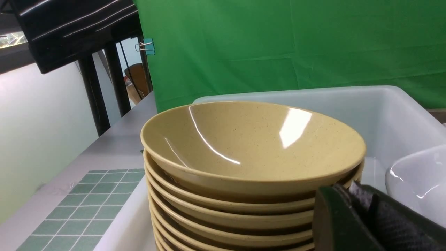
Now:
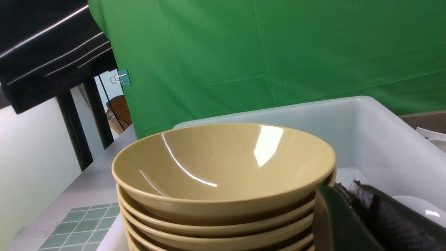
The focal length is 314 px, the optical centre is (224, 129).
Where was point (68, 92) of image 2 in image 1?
[90, 57]
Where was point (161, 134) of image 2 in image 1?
[188, 106]
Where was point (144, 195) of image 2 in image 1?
[173, 165]
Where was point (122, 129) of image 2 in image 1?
[140, 98]
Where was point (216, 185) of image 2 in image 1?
[237, 162]
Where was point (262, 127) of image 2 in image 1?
[290, 109]
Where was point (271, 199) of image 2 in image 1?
[300, 182]
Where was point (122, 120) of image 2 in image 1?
[139, 89]
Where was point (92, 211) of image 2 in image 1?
[109, 175]
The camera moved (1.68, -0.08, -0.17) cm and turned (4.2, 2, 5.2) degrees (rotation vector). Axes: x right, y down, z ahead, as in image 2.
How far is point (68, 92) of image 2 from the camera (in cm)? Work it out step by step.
In image 1: (90, 57)
Lens distortion: small
Corrected for the turn = (90, 57) rotated by (-4.2, -2, -5.2) degrees = (74, 93)
Parallax in x = 74 - 68 = 6 px, too small to triangulate
Depth by eye ≈ 105.2 cm
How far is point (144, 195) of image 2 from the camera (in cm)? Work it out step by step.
In image 1: (173, 165)
Lens distortion: small
Corrected for the turn = (173, 165) rotated by (-4.2, -2, -5.2) degrees = (166, 194)
Parallax in x = 166 - 144 = 22 px
Pixels from centre = 166 - 224 = -58 px
Depth = (focal length × move right - pixels from centre × move ahead) / parallax = (314 × 1.68 - (-58) × (-0.17)) / 22 = (527.52 - 9.86) / 22 = 517.66 / 22 = 23.5 cm
